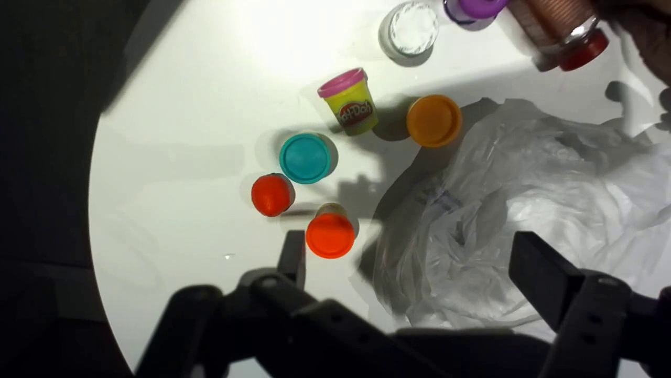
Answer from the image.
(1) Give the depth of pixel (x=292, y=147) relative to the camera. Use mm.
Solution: 382 mm
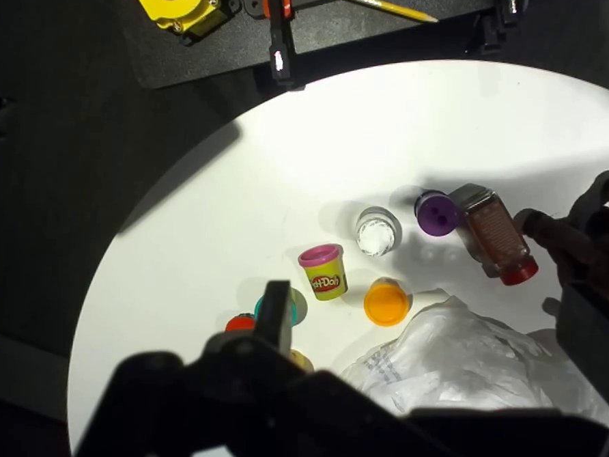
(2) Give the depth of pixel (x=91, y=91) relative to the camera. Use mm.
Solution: 1524 mm
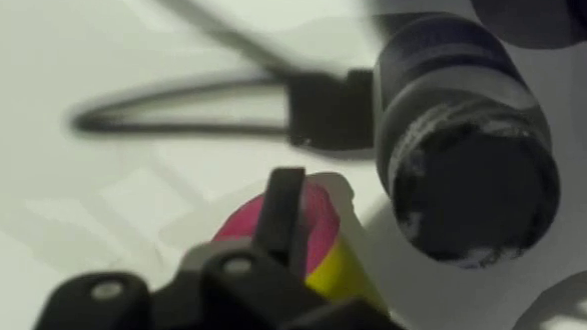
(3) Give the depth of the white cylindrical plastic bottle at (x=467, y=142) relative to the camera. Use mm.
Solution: 163 mm
